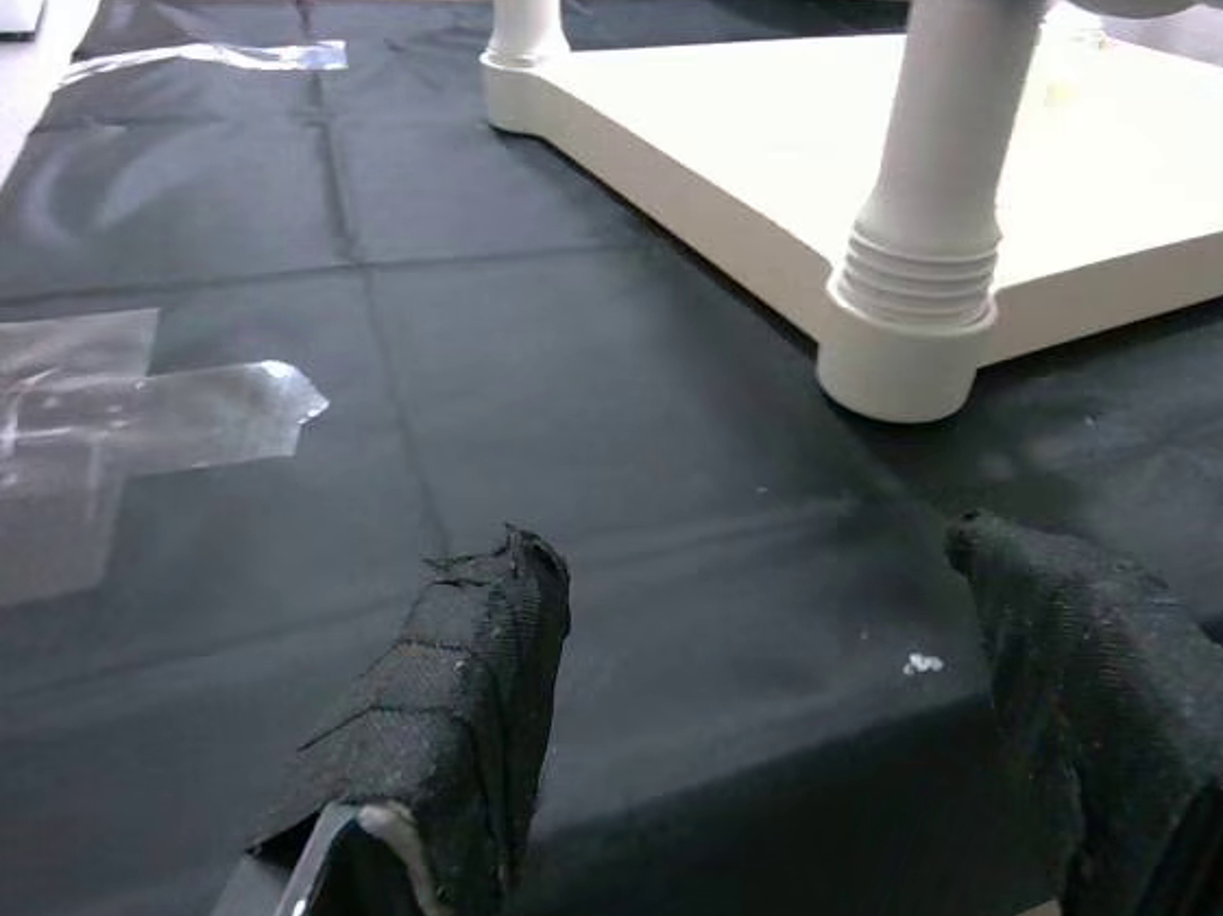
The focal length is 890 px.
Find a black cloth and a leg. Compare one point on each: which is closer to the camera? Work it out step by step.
Black cloth: pixel (777, 814), depth ≈ 19.6 cm
Leg: pixel (526, 40), depth ≈ 49.5 cm
Compare the depths: 19.6 < 49.5
Closer to the camera: black cloth
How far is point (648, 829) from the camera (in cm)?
18.7
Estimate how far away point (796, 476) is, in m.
0.277
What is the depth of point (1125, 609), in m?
0.075
